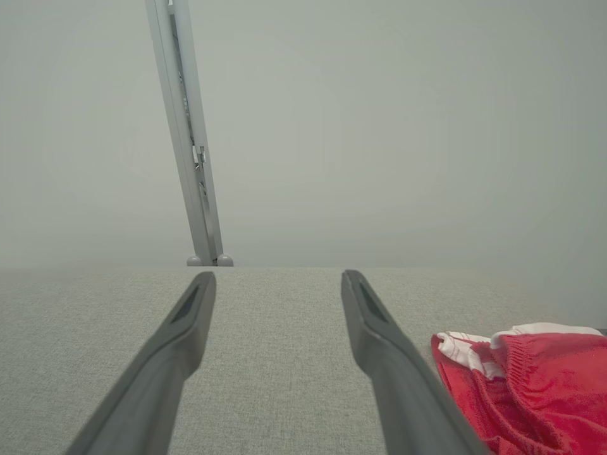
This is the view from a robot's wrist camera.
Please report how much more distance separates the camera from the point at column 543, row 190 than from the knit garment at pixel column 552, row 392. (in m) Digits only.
0.452

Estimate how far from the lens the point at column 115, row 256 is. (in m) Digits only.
0.762

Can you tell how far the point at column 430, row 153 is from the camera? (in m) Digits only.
0.654

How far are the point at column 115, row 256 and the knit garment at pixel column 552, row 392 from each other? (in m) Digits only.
0.858

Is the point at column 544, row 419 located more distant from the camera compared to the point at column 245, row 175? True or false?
false

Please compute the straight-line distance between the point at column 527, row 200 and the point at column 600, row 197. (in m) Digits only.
0.142

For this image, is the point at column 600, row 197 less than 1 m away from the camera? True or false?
true

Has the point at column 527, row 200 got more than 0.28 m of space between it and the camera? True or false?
true

